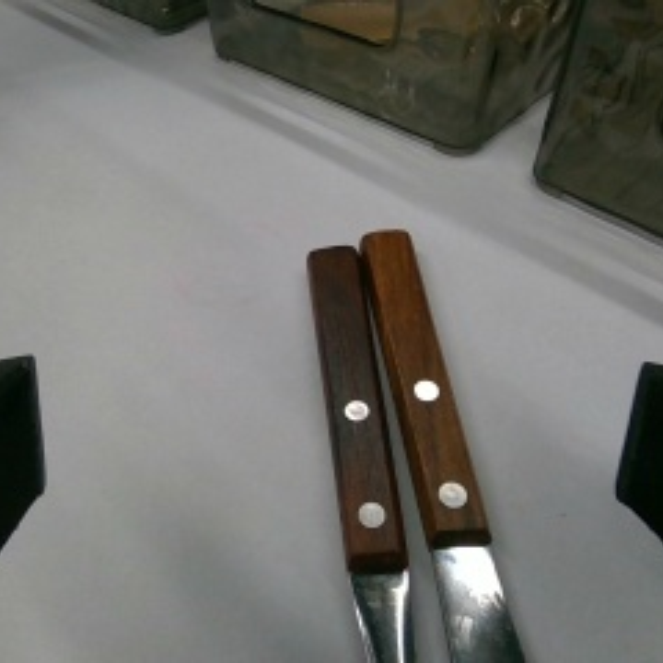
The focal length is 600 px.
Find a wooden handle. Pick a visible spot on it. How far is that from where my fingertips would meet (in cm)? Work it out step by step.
Where the fingertips would meet: at (314, 366), depth ~ 11.2 cm
Wooden handle: at (363, 468), depth ~ 13.5 cm
Ahead = object depth - fingertip depth = 13.5 - 11.2 = 2.3 cm
Right of the fingertips ~ 1.3 cm
Down from the fingertips ~ 2.4 cm
Distance = sqrt(ahead**2 + right**2 + down**2) = sqrt(2.3**2 + 1.3**2 + 2.4**2) = 3.6 cm
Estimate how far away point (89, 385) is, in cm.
17.2
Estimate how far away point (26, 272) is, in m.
0.207
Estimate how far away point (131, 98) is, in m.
0.277
